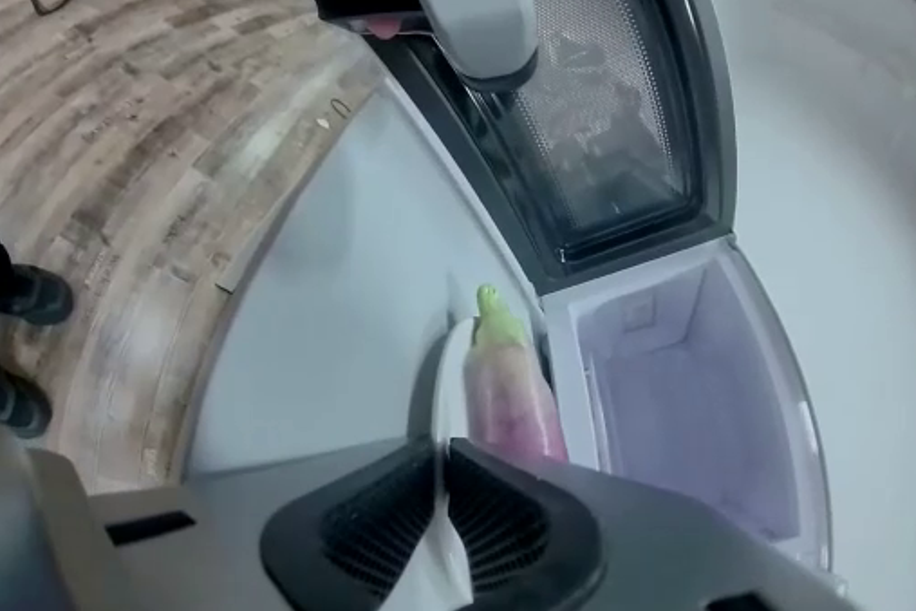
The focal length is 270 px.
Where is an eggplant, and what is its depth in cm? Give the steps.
Location: (510, 385)
Opposite edges: (465, 385), (541, 369)
Span in pixels = √((541 - 465)² + (385 - 369)²) = 78 px
Real span ≈ 4.0 cm
Depth = focal length · real span / span in pixels = 270 · 4.0 / 78 = 13.8 cm
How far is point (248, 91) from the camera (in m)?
0.85
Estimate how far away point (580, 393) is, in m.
0.26
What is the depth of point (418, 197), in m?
0.18
